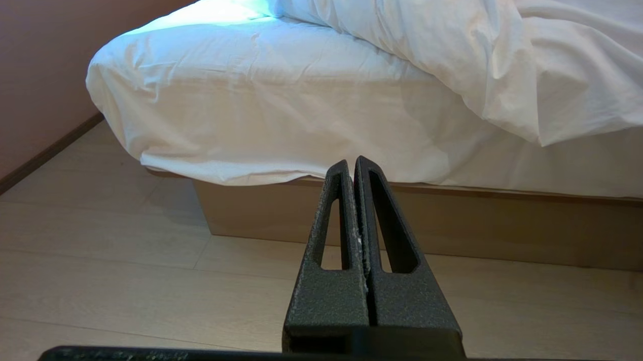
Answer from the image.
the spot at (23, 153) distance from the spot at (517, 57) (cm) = 167
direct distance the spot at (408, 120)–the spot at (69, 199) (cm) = 122
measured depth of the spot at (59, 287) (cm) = 89
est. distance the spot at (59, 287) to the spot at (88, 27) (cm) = 127
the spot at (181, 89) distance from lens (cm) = 69
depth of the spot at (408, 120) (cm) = 63
